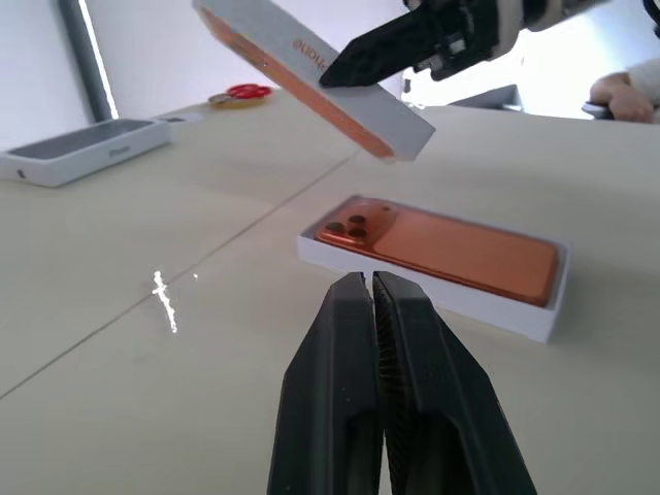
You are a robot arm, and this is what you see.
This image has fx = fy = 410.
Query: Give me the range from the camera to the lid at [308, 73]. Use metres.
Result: 0.25
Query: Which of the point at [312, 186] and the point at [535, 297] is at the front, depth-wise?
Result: point at [535, 297]
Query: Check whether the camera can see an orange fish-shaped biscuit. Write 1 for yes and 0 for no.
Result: 0
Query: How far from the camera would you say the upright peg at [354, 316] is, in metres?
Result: not in the image
